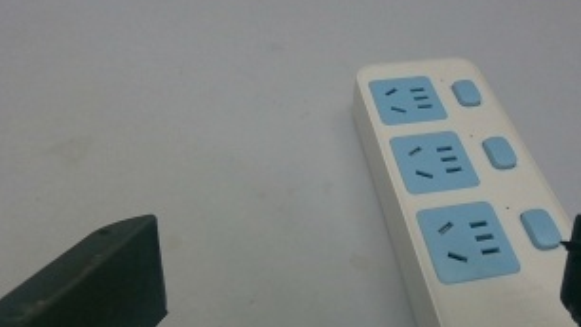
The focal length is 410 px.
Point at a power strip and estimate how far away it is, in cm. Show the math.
Position in the image: (456, 211)
Edge pixels: (396, 252), (558, 203)
Size in the image = √((558 − 396)² + (252 − 203)²) = 169 px
Actual size ≈ 7.3 cm
Depth = focal length × actual size ÷ size in the image = 410 × 7.3 ÷ 169 = 17.7 cm
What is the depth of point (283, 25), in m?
0.299
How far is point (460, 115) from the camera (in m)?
0.209
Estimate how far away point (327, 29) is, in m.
0.298
